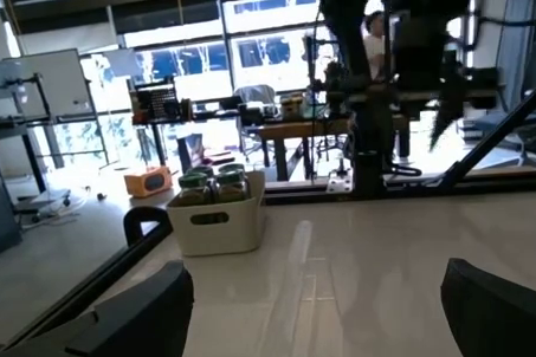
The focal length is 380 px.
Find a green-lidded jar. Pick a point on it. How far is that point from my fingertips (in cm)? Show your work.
Where the fingertips would meet: pixel (317, 281), depth ≈ 11.0 cm
Green-lidded jar: pixel (232, 180), depth ≈ 68.4 cm
Forward = object depth − fingertip depth = 68.4 − 11.0 = 57.4 cm
Right of the fingertips ≈ -9.8 cm
Down from the fingertips ≈ -8.0 cm
Total distance = √(forward² + right² + down²) = √(57.4² + (-9.8)² + (-8.0)²) = 58.8 cm
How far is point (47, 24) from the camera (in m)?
3.92
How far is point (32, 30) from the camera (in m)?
3.94
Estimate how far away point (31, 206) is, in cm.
357.9
